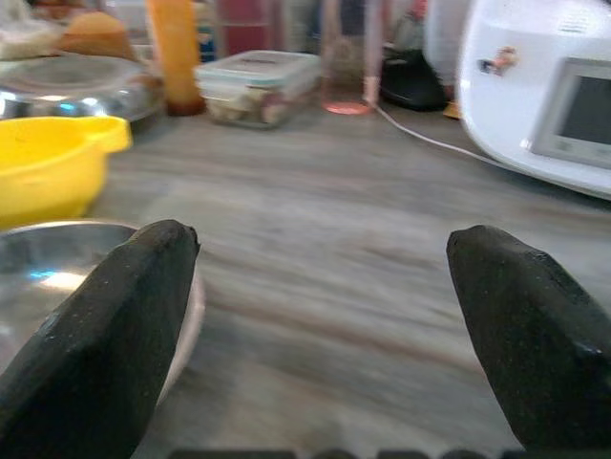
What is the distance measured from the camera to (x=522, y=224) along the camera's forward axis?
27.6cm

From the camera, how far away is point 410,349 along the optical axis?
184 mm

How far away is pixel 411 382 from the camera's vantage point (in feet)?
0.554

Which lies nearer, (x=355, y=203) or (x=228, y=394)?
(x=228, y=394)

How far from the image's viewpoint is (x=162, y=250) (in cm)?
8.1

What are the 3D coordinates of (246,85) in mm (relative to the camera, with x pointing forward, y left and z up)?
(414, 60, 148)

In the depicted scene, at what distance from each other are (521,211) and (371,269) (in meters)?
0.142

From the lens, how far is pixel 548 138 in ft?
0.975

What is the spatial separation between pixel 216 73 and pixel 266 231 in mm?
242

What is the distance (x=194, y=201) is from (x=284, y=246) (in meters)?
0.095

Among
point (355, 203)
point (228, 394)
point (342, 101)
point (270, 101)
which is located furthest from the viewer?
point (342, 101)

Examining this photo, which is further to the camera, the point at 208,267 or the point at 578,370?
the point at 208,267

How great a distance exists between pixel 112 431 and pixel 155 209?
25.0cm

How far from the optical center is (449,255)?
101 millimetres

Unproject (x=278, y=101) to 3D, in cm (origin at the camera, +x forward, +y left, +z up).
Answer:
(43.1, 2.8, 13.5)

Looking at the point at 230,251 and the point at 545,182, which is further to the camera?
the point at 545,182

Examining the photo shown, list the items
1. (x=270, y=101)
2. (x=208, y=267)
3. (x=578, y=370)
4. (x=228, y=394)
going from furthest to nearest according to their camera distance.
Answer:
(x=270, y=101)
(x=208, y=267)
(x=228, y=394)
(x=578, y=370)

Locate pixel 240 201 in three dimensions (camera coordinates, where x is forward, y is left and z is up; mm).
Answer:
(305, 50, 17)

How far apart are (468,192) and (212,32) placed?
44.7 centimetres

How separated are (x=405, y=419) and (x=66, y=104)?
40.6 cm

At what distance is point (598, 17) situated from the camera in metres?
0.302

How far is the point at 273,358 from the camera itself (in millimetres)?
180

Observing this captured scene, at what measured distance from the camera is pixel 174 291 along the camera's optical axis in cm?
8.4
